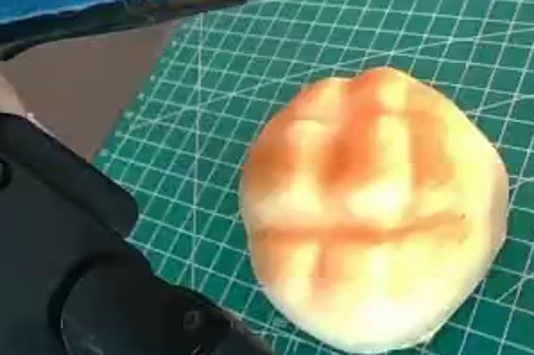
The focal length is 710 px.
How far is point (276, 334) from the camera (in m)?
0.219
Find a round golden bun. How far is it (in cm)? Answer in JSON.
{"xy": [371, 207], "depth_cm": 18.0}
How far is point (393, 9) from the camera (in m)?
0.276
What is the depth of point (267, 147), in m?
0.203
